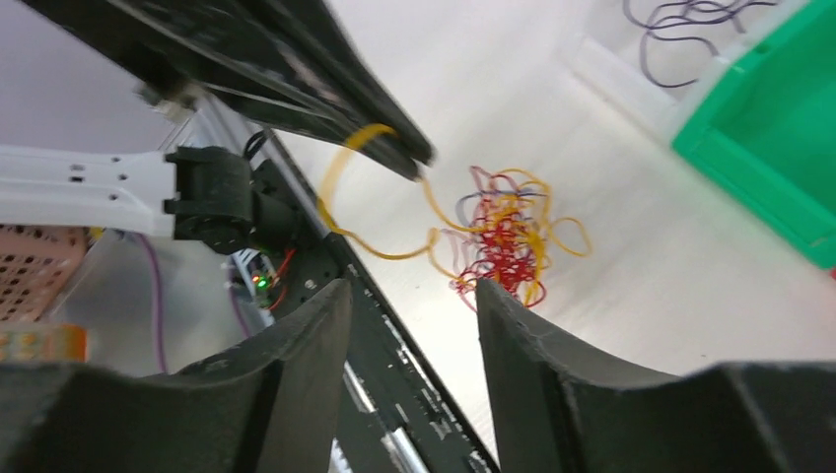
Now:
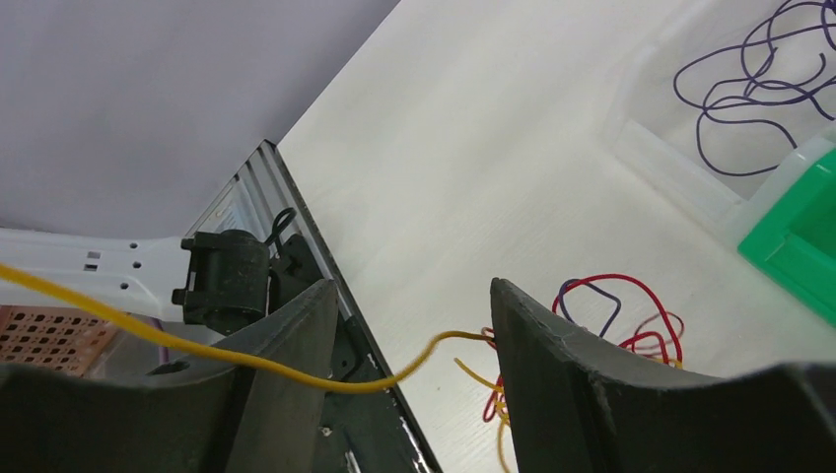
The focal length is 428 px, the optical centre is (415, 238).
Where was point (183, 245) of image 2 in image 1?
[167, 159]
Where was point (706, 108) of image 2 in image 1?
[650, 28]
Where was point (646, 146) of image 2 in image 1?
[600, 59]
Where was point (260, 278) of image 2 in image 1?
[245, 189]
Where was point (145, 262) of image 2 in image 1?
[131, 174]
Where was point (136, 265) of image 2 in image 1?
[122, 177]
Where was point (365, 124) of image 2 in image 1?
hidden
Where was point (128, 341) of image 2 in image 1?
[89, 278]
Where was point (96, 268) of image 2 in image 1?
[81, 180]
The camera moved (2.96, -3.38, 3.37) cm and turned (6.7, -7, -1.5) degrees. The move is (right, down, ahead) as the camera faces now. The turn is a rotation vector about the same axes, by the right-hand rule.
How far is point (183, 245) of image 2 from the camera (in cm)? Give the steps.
In image 1: (167, 159)
Lens distortion: small
With the camera's turn undone = (167, 159) rotated by (-6.7, 7, 1.5) degrees = (237, 208)
Parallax in x = 237 - 183 = 54 px
Pixels from centre = 237 - 415 = -178 px
Depth = (focal length * move right - pixels from centre * move ahead) / parallax = (428 * 2.96 - (-178) * 3.37) / 54 = (1266.88 - (-599.86)) / 54 = 1866.74 / 54 = 34.6 cm
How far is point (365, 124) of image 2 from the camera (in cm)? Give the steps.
In image 1: hidden, so can't triangulate
Estimated depth ≈ 53.2 cm
